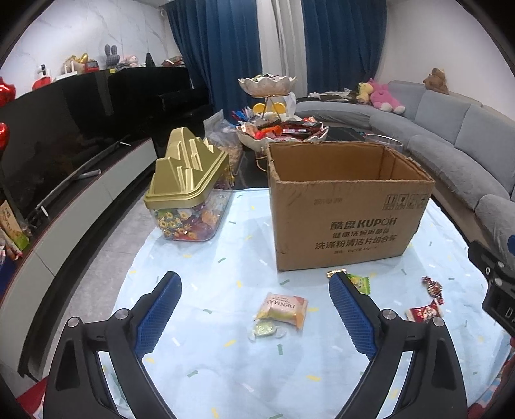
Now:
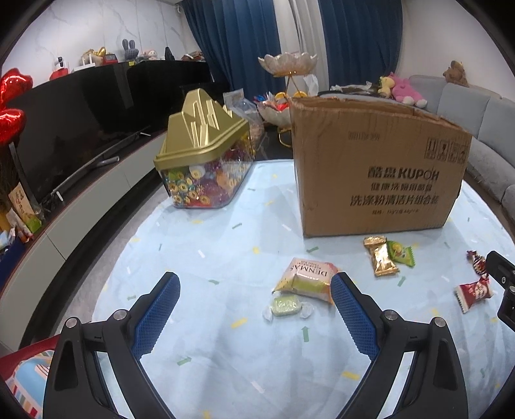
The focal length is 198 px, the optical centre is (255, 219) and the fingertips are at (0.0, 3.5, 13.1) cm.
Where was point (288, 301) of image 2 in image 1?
[266, 326]
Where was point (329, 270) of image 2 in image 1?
[296, 303]
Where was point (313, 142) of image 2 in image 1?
[284, 208]
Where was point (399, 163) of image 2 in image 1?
[359, 217]
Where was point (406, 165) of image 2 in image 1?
[364, 217]
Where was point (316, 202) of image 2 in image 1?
[287, 248]
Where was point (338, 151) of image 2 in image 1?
[304, 214]
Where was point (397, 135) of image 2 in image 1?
[358, 197]
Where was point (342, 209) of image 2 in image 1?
[308, 252]
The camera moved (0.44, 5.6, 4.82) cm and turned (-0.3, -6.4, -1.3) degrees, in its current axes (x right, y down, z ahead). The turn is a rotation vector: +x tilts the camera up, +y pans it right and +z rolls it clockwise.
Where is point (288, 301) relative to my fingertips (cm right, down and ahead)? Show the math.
Match in image 1: (266, 326)
Lens distortion: too large to triangulate
Depth by eye ≈ 16.8 cm
Right of the camera ≈ 3.0 cm
Down from the camera ≈ 7.5 cm
Offset = (right, down, depth) − fingertips = (3.0, 7.5, 16.8) − (0.0, 3.5, 13.1) = (3.0, 4.0, 3.7) cm
Between the fingers? no
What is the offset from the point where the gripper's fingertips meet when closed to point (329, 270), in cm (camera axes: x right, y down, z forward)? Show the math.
Match in image 1: (296, 303)
Lens distortion: too large to triangulate
Depth by eye ≈ 16.8 cm
Right of the camera ≈ 6.8 cm
Down from the camera ≈ 4.7 cm
Offset = (right, down, depth) − fingertips = (6.8, 4.7, 16.8) − (0.0, 3.5, 13.1) = (6.8, 1.2, 3.7) cm
Between the fingers? no
